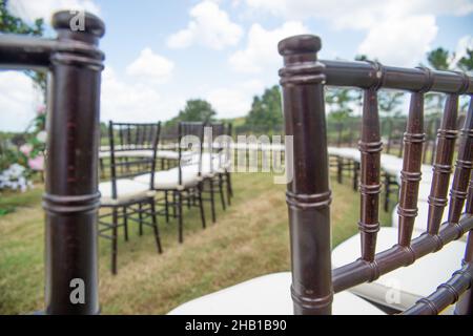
* **the white seat cushion @ (265, 299) camera range:** 62.1 centimeters
